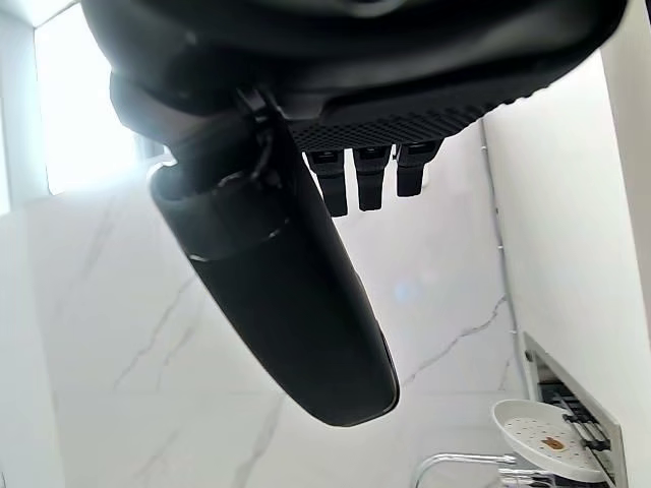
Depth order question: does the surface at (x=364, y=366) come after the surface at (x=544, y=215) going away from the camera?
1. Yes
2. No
2.
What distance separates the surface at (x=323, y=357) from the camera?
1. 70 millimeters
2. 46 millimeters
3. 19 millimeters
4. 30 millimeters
1.
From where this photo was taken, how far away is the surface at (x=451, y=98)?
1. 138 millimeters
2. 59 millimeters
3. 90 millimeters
2.
